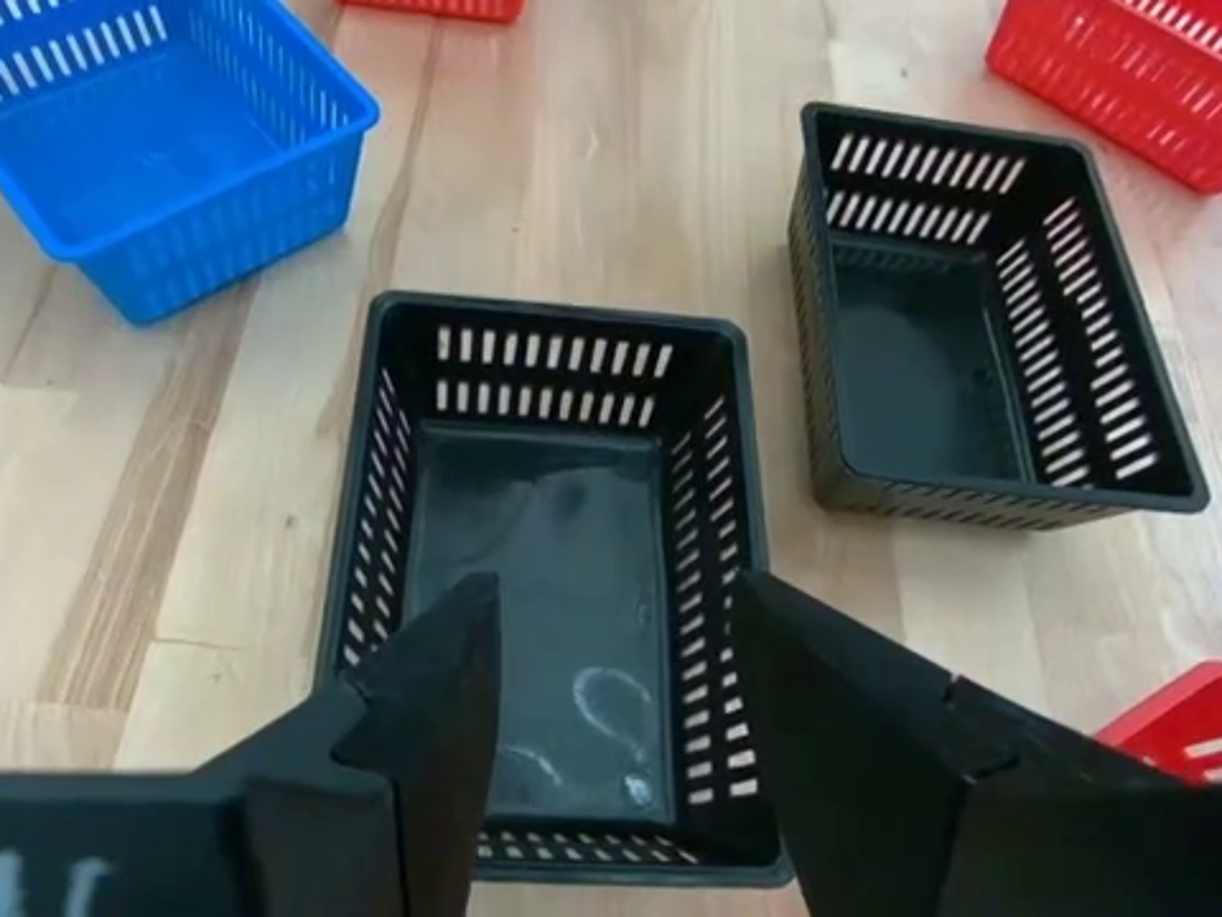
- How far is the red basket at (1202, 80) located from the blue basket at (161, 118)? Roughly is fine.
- roughly 433 mm
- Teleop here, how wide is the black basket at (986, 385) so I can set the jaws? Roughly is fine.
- roughly 109 mm
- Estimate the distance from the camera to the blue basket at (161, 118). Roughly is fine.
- roughly 330 mm
